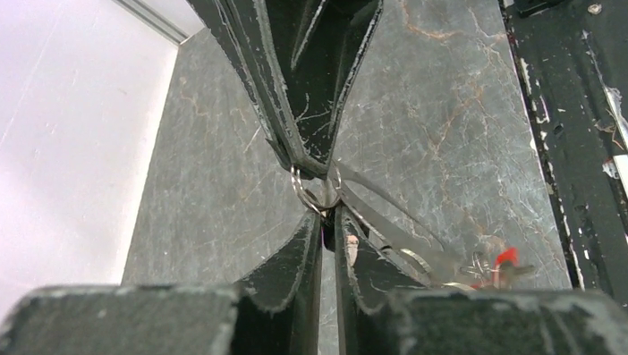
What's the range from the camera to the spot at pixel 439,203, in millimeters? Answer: Depth: 394mm.
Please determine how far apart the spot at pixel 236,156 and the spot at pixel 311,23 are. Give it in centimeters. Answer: It's about 51.8cm.
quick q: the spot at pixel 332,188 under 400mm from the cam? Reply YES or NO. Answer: YES
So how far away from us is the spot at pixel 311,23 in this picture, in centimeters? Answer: About 13.7cm from the camera.
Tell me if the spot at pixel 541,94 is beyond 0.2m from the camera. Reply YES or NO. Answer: YES
